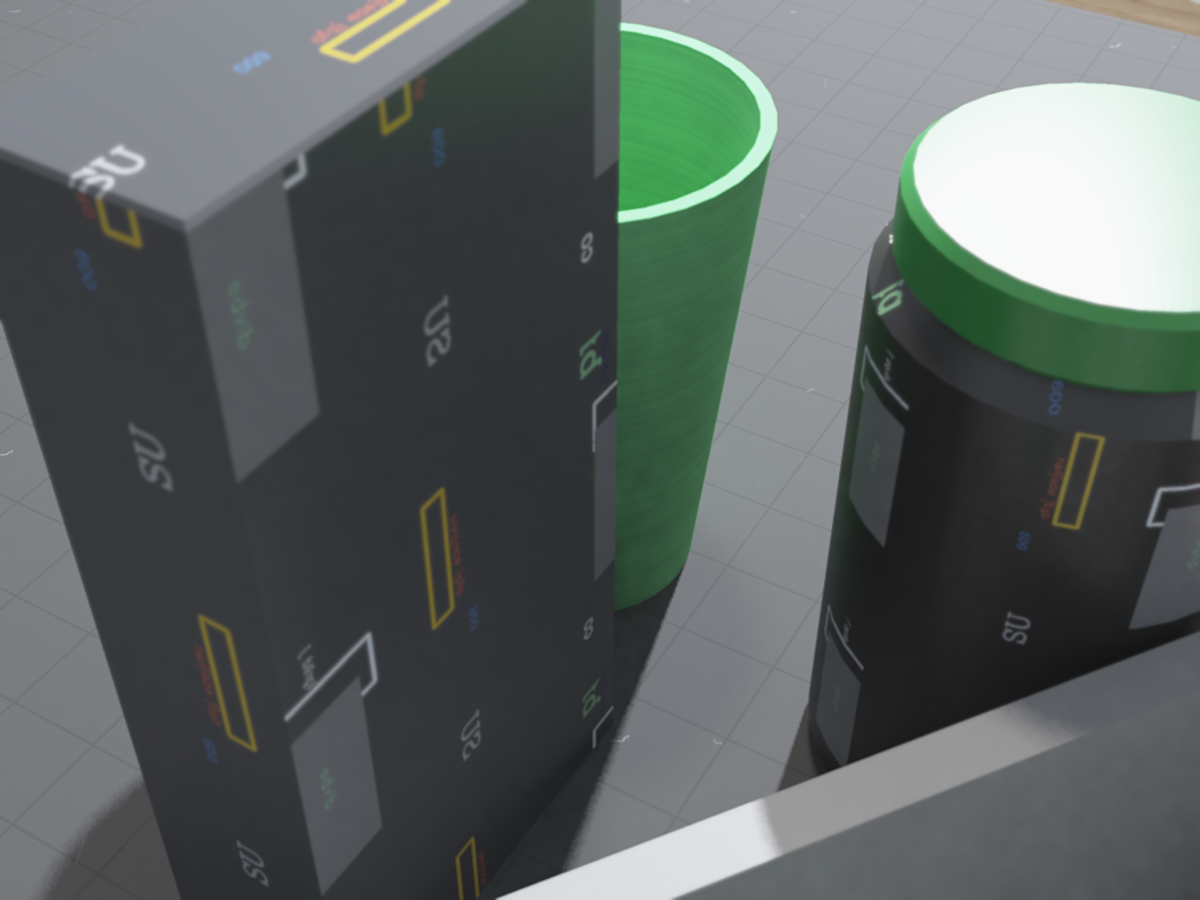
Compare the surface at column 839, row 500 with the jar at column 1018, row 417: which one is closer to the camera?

the jar at column 1018, row 417

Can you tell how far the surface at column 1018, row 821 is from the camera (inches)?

roughly 10.0 in

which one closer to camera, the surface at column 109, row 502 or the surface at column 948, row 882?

the surface at column 109, row 502

